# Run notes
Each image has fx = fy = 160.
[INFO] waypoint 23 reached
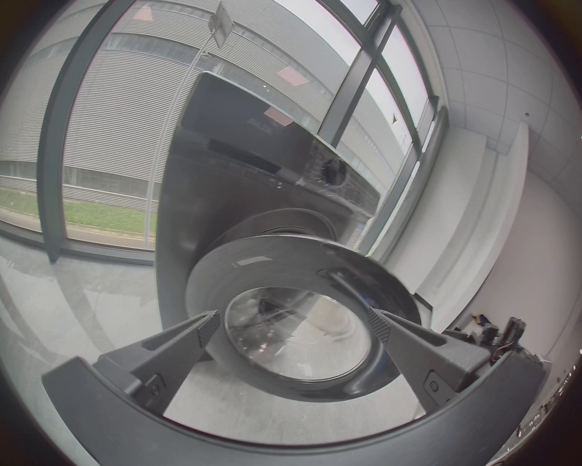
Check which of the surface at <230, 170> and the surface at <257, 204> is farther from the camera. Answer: the surface at <257, 204>
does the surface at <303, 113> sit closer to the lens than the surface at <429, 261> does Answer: yes
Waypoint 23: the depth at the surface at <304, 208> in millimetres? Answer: around 337 millimetres
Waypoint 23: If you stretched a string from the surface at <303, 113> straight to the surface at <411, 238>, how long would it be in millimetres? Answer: around 2237 millimetres
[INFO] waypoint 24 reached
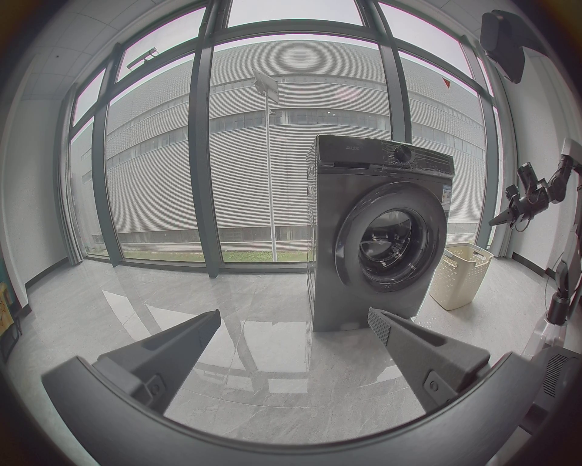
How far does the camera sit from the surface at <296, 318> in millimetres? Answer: around 787 millimetres
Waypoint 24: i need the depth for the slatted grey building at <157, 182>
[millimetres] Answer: around 1074 millimetres
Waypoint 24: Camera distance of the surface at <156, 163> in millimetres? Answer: around 1022 millimetres
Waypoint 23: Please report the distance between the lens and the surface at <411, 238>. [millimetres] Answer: around 2000 millimetres
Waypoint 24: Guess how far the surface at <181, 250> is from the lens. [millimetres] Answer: around 1276 millimetres
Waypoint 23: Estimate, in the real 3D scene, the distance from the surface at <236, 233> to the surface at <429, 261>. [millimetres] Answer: around 2616 millimetres
